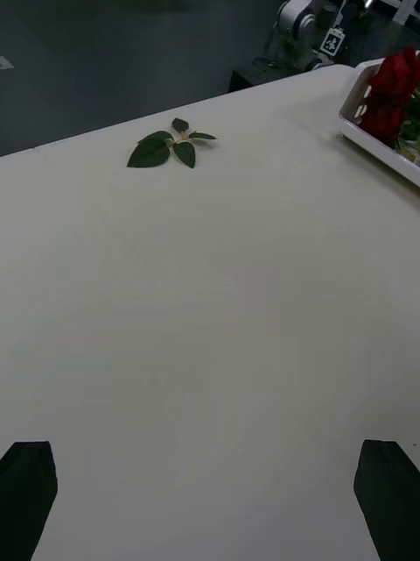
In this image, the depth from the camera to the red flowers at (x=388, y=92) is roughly 23 in.
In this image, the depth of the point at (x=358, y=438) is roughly 13 in.
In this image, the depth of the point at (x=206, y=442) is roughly 12 in.
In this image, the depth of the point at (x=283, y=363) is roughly 14 in.
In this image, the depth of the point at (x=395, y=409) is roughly 14 in.
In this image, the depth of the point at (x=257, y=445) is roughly 12 in.
